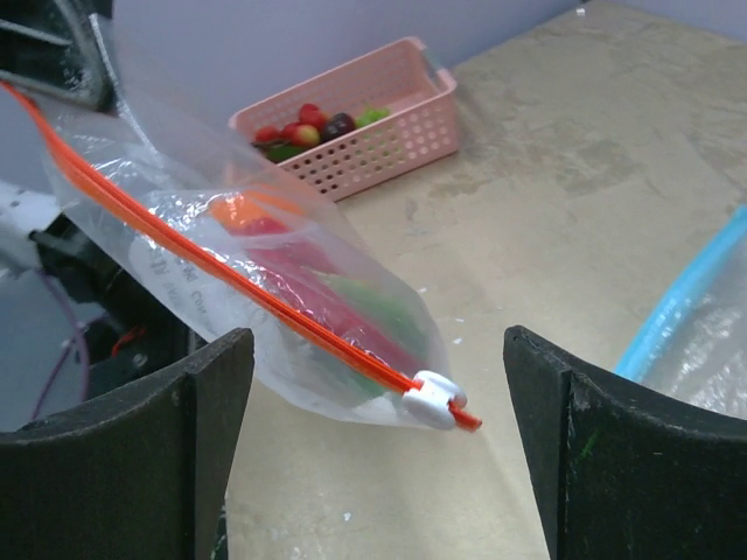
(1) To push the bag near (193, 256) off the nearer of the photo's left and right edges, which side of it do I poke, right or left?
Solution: Right
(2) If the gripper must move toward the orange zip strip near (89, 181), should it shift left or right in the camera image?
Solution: Left
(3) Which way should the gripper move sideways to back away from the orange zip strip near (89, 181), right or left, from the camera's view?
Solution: Right
